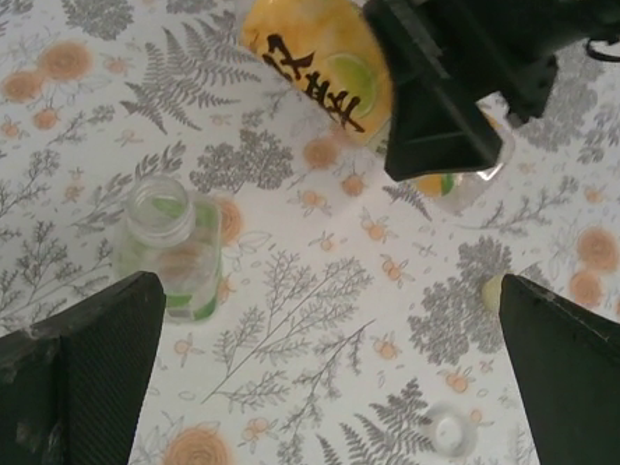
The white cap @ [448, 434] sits 396 mm from the camera.
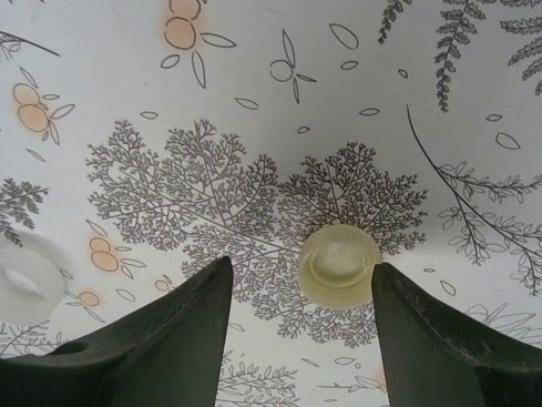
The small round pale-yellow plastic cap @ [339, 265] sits 153 mm from the camera.
